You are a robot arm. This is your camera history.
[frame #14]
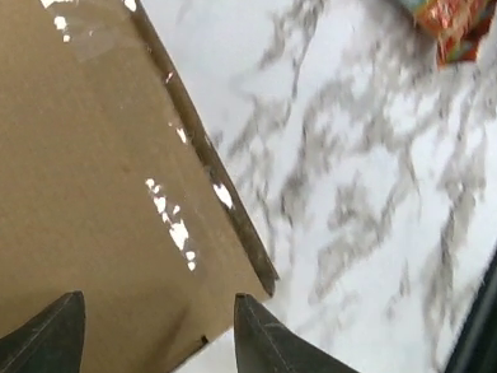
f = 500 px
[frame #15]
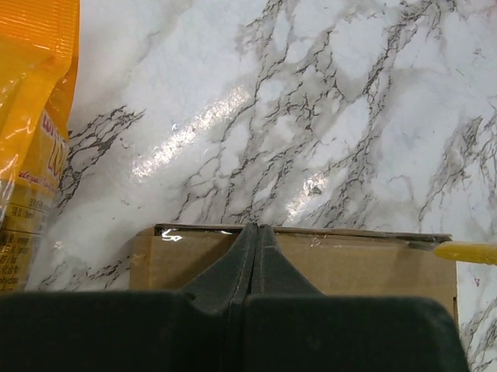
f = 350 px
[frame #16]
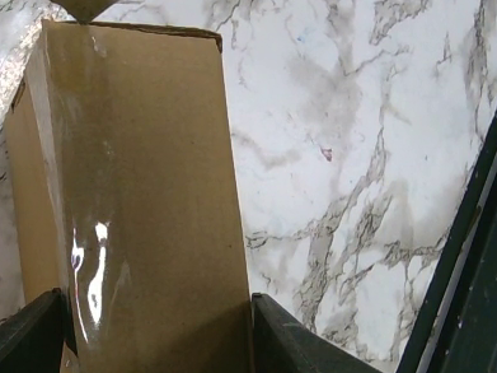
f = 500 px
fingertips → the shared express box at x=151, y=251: 31 millimetres
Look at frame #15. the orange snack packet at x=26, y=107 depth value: 105 millimetres
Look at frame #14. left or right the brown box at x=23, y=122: Left
